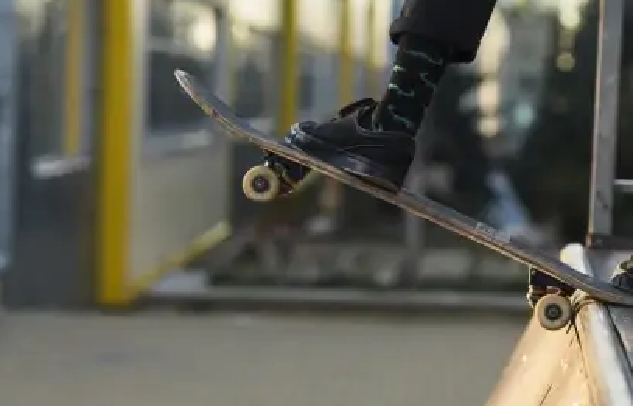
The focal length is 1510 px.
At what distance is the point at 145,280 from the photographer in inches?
553

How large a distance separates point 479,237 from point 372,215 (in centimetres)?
1717

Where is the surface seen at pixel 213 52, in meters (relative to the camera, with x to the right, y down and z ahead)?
(-1.25, -1.84, 18.40)

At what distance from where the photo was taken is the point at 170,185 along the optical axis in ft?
51.1

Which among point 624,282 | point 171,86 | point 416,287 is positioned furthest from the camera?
point 171,86

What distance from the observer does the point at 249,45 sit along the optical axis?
21206 millimetres

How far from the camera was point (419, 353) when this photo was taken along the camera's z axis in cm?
1014

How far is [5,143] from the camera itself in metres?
10.6

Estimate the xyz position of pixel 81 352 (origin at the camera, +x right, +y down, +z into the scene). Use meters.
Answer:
(-1.48, 0.94, 9.57)

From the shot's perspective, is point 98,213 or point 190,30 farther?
point 190,30

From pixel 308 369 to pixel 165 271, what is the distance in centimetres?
597

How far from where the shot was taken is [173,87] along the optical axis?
16.1 meters

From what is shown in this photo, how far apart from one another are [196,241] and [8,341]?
299 inches

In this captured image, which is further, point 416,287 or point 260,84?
point 260,84

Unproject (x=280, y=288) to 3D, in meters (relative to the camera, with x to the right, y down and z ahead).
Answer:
(-0.31, 0.74, 13.02)

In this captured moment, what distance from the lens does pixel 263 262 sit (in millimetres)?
14778

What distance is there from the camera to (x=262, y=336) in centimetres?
1073

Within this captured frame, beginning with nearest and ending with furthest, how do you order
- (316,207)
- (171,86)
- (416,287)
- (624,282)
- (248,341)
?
1. (624,282)
2. (248,341)
3. (416,287)
4. (171,86)
5. (316,207)

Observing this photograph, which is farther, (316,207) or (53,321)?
(316,207)

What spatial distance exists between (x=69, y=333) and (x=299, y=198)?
875 centimetres

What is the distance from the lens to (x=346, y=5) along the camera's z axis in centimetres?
3509

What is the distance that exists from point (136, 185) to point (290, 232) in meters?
2.59

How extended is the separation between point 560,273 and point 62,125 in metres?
10.5
